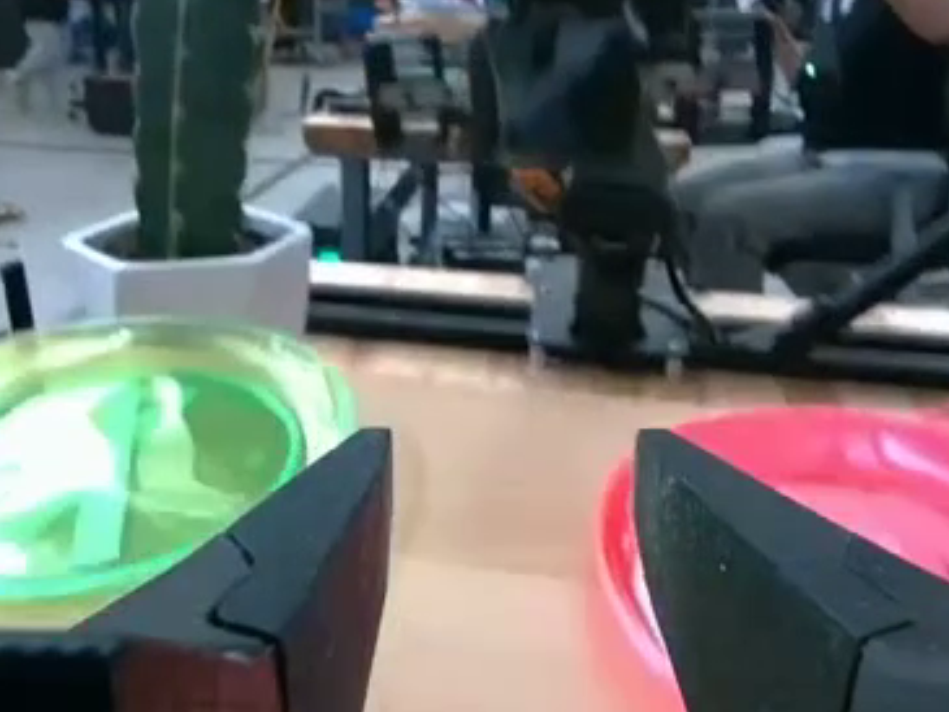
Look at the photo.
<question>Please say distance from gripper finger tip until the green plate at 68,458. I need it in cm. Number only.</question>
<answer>21.6</answer>
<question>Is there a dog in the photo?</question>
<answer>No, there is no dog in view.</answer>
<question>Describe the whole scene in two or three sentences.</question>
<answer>Two dark gripper jaws reach over a light wooden-looking tabletop, with a green round dish on one side and a pinkish-red one on the other. Behind them are a cactus in a white pot and a dark piece of equipment mounted at the table's edge. The blurry background shows a busy indoor space with more equipment and part of a person in a dark top.</answer>
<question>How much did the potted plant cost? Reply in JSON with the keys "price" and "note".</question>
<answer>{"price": null, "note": "The photo does not show what the plant cost, so I can't tell."}</answer>
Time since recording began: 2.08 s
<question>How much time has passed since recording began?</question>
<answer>2.08 s have passed since recording began.</answer>
